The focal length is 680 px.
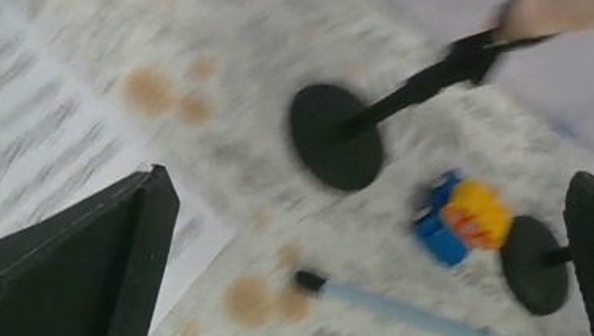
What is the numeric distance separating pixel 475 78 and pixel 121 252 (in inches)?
15.69

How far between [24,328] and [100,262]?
0.024 meters

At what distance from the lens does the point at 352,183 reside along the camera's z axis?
631 mm

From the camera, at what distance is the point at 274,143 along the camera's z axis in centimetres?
60.9

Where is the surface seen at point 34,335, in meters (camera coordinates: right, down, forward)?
(-0.034, 0.022, 0.097)

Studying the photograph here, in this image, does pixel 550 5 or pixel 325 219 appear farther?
pixel 325 219

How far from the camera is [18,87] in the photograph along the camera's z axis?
50.1cm

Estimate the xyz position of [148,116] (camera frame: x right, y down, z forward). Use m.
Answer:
(-0.115, -0.042, 0.550)

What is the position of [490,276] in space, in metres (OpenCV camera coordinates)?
(0.202, 0.112, 0.705)

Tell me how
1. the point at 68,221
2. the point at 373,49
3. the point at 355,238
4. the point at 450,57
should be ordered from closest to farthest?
the point at 68,221 → the point at 450,57 → the point at 355,238 → the point at 373,49

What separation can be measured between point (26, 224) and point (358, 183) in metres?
0.283

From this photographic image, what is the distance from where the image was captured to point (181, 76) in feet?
1.893

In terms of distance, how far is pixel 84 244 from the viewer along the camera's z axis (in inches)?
4.35

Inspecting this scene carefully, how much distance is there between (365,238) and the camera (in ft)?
2.071

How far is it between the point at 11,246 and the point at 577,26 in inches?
14.31

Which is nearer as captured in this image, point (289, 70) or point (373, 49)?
point (289, 70)

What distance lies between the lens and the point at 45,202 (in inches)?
19.23

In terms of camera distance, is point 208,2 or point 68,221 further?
point 208,2

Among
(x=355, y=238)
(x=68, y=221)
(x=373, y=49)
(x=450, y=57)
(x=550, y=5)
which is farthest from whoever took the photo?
(x=373, y=49)

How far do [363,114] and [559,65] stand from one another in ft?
1.023

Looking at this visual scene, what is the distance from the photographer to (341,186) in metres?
0.623

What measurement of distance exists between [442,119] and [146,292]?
640 mm

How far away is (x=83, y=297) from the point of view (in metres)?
0.110
